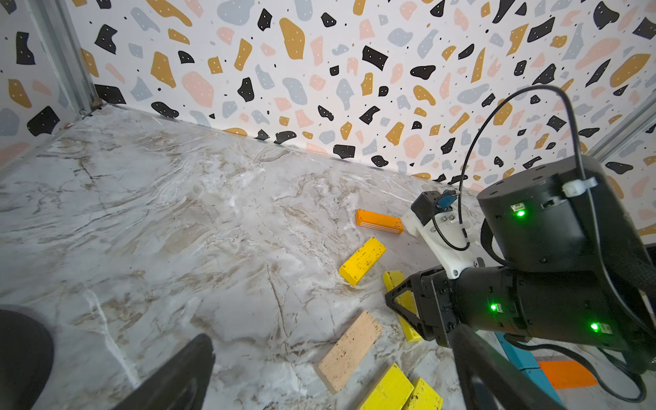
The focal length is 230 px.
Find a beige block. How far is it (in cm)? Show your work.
Location: (349, 349)
Edges: (324, 383), (375, 319)
Span in the image = sqrt((375 - 324)^2 + (383 - 319)^2) = 82 px
Physical span ≈ 8.7 cm
Depth = focal length * physical span / span in the image = 230 * 8.7 / 82 = 24.4 cm
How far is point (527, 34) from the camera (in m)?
0.437
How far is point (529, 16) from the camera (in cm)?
41.9
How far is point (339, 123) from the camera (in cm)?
52.6
